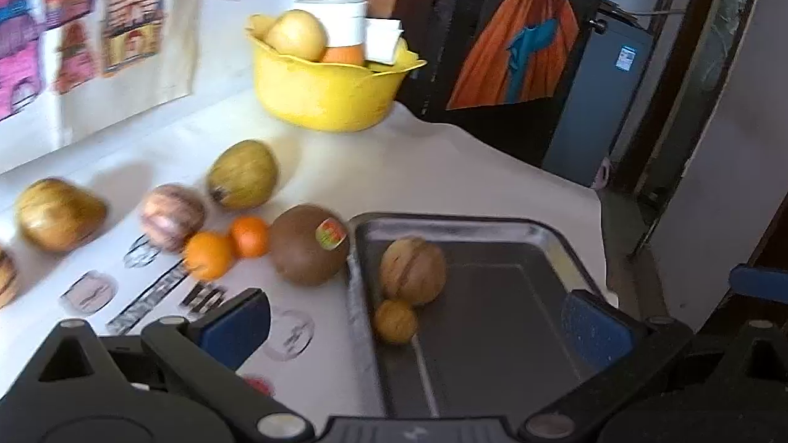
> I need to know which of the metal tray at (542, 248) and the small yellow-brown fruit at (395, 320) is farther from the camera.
The metal tray.
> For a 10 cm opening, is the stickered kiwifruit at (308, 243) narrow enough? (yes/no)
Yes.
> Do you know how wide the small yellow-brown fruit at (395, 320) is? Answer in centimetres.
Around 2.8 cm.
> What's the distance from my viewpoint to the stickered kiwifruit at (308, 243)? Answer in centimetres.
Around 28.9 cm.
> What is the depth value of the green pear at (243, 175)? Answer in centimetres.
Around 33.4 cm.
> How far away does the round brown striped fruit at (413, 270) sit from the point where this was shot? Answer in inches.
Around 12.1 in.
